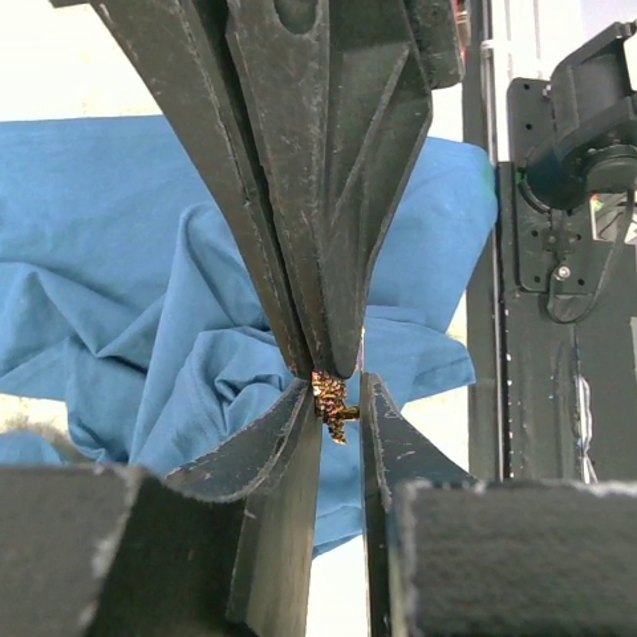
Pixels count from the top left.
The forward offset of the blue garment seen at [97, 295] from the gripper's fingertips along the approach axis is 16.6 cm.
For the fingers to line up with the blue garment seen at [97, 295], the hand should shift 18.7 cm to the left.
